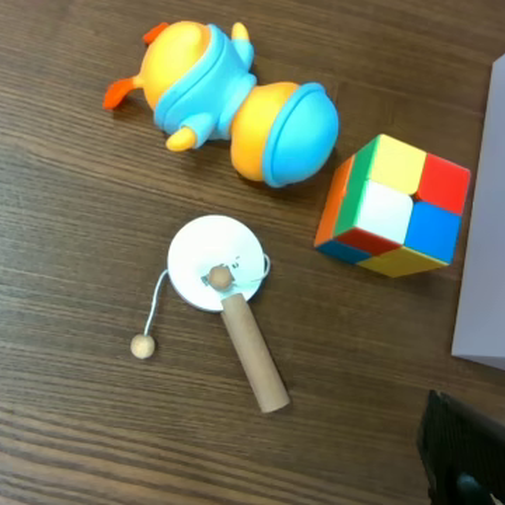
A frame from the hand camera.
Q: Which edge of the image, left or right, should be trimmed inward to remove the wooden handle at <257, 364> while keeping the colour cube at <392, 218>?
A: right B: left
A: B
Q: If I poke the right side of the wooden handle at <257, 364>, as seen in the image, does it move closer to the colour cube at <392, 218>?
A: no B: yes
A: A
